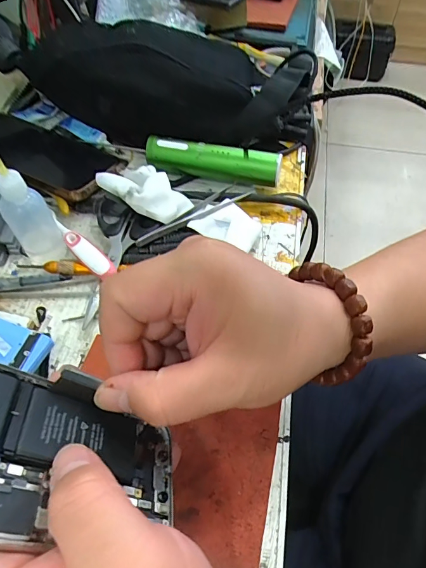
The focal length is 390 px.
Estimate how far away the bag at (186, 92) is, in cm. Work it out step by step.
Opposite edges: (20, 63), (310, 116)
True size ≈ 34.2 cm
Size in the image = √((310 - 20)² + (116 - 63)²) = 295 px
Distance from the camera = focal length · true size / size in the image = 390 · 34.2 / 295 = 45.2 cm
